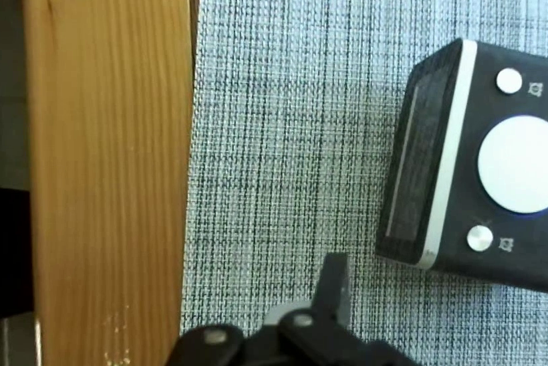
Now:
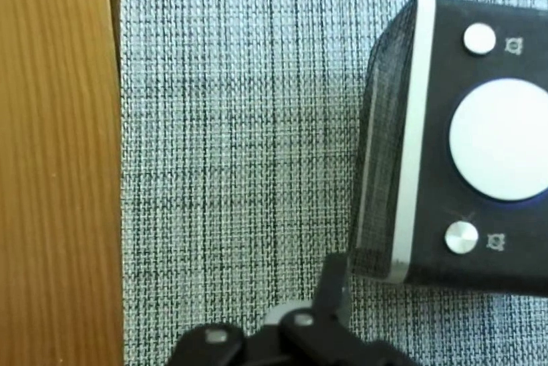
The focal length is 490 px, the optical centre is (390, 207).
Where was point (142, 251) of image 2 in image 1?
[203, 222]
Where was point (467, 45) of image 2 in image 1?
[499, 85]
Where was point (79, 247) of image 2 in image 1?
[149, 213]
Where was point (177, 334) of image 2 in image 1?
[226, 294]
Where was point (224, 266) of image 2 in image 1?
[270, 240]
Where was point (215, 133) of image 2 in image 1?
[271, 126]
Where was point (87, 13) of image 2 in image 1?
[169, 11]
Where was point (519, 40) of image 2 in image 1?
[540, 85]
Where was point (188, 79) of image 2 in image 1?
[252, 77]
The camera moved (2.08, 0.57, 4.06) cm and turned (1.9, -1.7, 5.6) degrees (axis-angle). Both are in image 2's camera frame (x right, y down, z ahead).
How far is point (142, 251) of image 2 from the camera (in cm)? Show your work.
In image 1: (203, 222)
Lens distortion: small
Without the rotation = (203, 222) rotated by (-1.9, 1.7, -5.6) degrees = (222, 255)
Shift in x = 222 - 142 = 80 px
Pixels from centre = 222 - 390 = -168 px
Depth = (focal length × move right - pixels from centre × move ahead) / shift = (490 × 2.08 - (-168) × 4.06) / 80 = (1019.2 - (-682.08)) / 80 = 1701.28 / 80 = 21.3 cm
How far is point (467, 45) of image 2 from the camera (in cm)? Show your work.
In image 1: (499, 85)
Lens distortion: small
Without the rotation = (499, 85) rotated by (-1.9, 1.7, -5.6) degrees = (502, 91)
Shift in y = 91 - 45 = 46 px
Pixels from centre = 91 - 207 = -116 px
Depth = (focal length × move down - pixels from centre × move ahead) / shift = (490 × 0.57 - (-116) × 4.06) / 46 = (279.3 - (-470.96)) / 46 = 750.26 / 46 = 16.3 cm
